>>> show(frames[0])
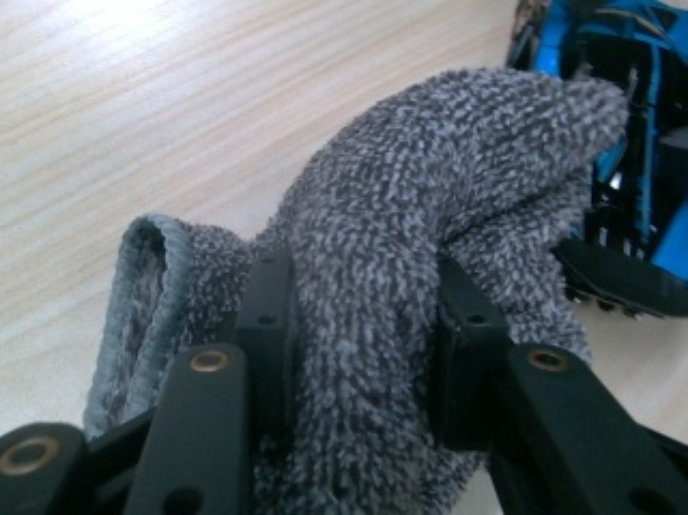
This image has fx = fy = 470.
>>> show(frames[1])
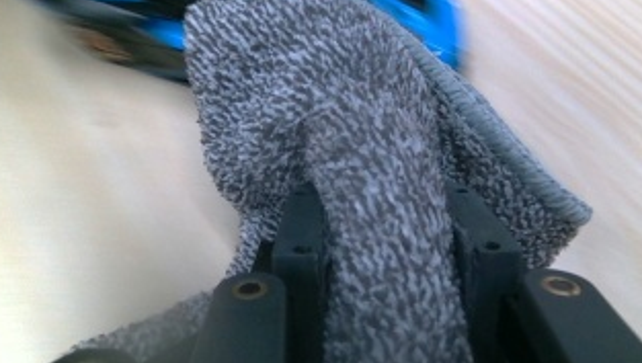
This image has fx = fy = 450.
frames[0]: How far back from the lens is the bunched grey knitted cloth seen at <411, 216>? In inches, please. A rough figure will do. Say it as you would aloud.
three inches

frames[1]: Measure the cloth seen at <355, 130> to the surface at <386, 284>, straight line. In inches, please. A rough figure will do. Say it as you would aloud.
one inch

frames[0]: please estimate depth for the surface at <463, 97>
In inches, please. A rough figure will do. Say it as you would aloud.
three inches

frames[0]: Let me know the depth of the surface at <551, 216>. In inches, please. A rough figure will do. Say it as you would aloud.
four inches

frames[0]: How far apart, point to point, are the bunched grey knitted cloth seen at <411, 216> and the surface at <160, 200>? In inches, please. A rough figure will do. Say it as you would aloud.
four inches

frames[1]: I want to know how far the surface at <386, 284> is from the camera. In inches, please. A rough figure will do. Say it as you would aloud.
three inches

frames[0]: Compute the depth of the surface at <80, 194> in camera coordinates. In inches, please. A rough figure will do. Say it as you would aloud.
five inches

